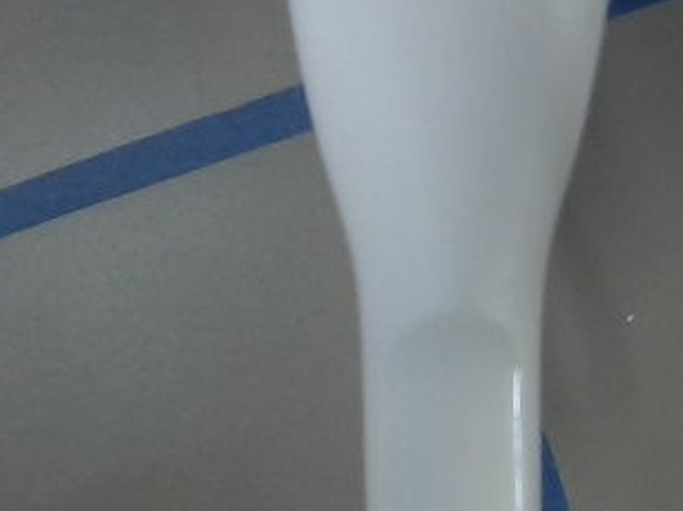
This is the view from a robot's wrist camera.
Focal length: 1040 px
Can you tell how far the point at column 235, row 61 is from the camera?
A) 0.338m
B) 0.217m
B
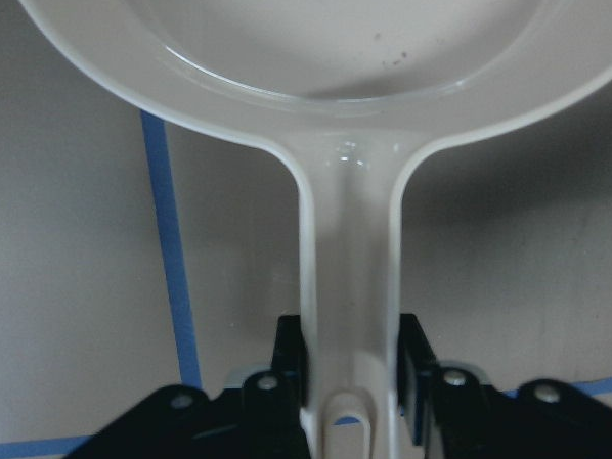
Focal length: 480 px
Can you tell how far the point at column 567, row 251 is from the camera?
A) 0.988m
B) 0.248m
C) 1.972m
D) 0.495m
B
